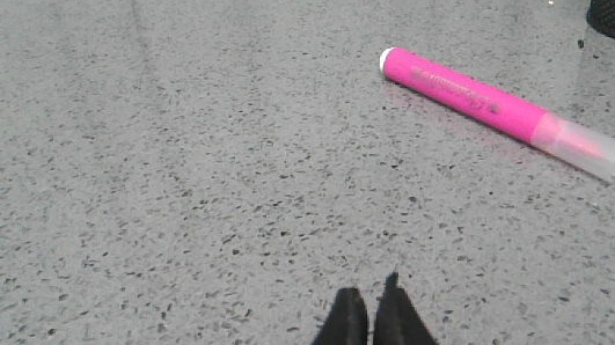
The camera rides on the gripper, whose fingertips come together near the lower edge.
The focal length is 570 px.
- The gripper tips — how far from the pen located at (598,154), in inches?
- 5.5 in.
